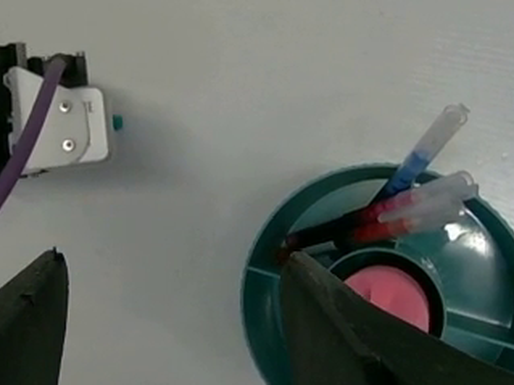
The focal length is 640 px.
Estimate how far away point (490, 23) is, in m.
0.404
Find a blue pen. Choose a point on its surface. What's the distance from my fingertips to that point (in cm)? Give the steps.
Where the fingertips would meet: at (173, 266), depth: about 14.9 cm
Blue pen: at (451, 118), depth: about 29.2 cm
Ahead = object depth - fingertip depth = 29.2 - 14.9 = 14.3 cm
Right of the fingertips: about 12.6 cm
Down from the fingertips: about -4.7 cm
Total distance = sqrt(ahead^2 + right^2 + down^2) = sqrt(14.3^2 + 12.6^2 + (-4.7)^2) = 19.6 cm
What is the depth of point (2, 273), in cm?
51.3
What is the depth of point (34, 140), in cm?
31.7
